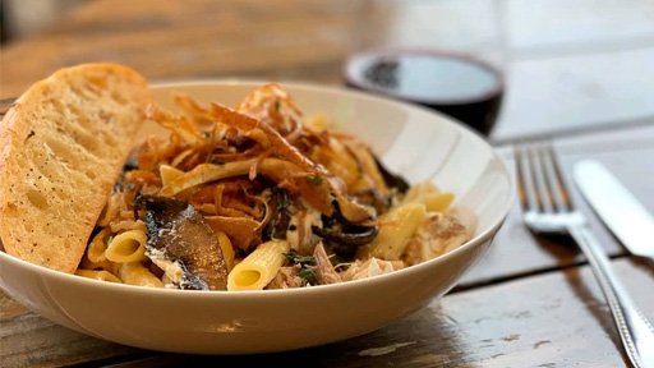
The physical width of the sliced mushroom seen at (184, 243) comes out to 3 centimetres.
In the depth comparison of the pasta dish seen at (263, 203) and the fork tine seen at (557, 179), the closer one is the pasta dish.
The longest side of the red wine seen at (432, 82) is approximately 10 centimetres.
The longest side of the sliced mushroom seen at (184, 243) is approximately 5 centimetres.
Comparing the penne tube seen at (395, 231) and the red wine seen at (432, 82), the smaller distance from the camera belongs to the penne tube.
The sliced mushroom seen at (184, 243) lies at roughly 58 centimetres from the camera.
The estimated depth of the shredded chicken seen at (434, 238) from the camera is 64 centimetres.
